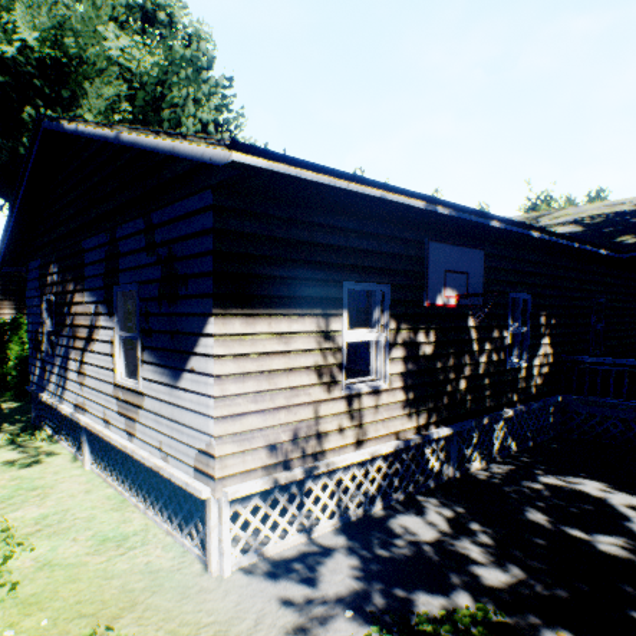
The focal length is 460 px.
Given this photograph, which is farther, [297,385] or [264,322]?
[297,385]

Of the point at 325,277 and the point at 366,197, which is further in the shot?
the point at 325,277

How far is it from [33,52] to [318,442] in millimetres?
22558

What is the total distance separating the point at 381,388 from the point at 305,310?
196 centimetres

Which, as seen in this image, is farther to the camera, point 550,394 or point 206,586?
point 550,394

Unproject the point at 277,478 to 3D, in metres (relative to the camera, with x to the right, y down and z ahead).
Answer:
(-0.51, 2.02, 5.58)

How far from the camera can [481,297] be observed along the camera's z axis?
8.43m

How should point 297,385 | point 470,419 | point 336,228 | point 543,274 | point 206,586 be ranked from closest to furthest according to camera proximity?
1. point 206,586
2. point 297,385
3. point 336,228
4. point 470,419
5. point 543,274

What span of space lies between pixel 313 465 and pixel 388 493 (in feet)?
6.73

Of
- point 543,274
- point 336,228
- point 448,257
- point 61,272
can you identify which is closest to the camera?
point 336,228

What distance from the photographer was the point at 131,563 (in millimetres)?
5383

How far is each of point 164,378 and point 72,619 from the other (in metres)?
2.86

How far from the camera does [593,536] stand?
655 centimetres

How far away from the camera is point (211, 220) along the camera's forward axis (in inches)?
200

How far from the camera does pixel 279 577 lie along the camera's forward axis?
5204mm

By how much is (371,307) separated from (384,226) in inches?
370

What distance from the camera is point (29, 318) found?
12.2 meters

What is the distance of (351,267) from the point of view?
21.7ft

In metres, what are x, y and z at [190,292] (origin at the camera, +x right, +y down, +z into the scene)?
(-1.54, -0.30, 5.46)

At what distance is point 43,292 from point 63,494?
219 inches

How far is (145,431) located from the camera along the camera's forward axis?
21.4ft

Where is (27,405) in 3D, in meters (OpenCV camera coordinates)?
(-9.90, 3.00, 14.83)

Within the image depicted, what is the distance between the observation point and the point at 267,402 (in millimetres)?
5610
